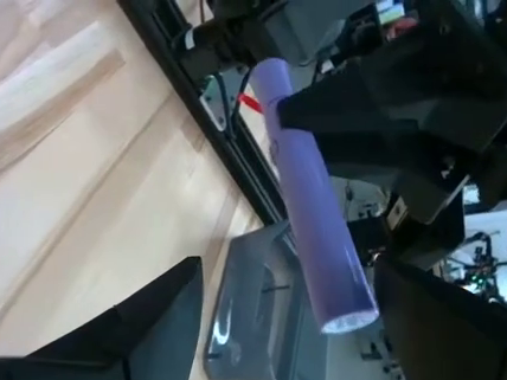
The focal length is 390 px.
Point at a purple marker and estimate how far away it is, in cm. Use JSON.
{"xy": [344, 306], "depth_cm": 10.6}
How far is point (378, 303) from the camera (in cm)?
10.6
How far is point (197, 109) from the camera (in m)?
0.457
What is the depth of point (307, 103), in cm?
14.6
